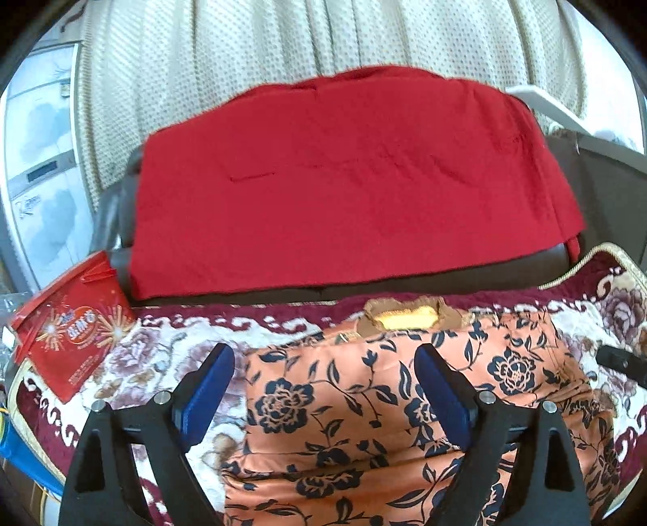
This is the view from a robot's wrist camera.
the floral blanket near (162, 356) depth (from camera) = 34.9cm
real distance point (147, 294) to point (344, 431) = 58.3cm
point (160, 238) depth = 53.1cm
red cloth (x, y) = (344, 182)
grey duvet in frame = No
